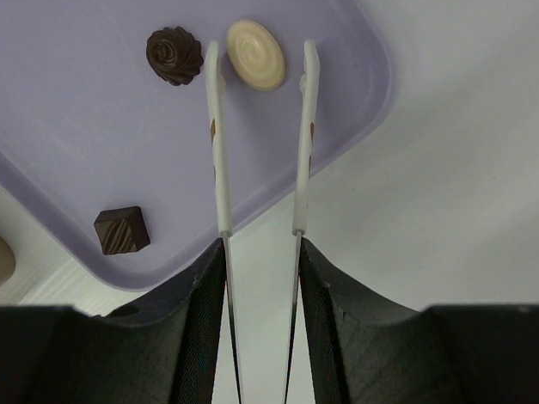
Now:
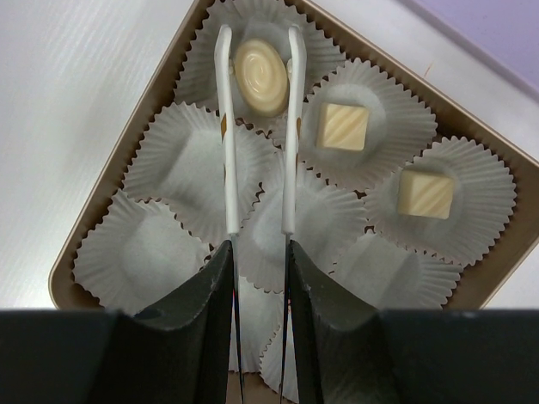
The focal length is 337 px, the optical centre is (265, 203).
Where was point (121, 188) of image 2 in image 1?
out of view
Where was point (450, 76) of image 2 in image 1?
out of view
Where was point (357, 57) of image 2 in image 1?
out of view
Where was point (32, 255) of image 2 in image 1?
out of view
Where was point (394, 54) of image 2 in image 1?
out of view
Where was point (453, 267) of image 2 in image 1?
out of view
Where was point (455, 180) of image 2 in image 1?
out of view
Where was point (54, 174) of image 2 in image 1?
out of view
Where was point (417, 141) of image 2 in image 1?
out of view
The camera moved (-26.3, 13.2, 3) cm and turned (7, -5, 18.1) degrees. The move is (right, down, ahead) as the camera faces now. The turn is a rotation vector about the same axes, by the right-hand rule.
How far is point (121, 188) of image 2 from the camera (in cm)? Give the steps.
Same point in image 1: out of view, so can't triangulate
Depth ≈ 18.4 cm
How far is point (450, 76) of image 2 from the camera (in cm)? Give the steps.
Same point in image 1: out of view, so can't triangulate
Depth ≈ 19.2 cm
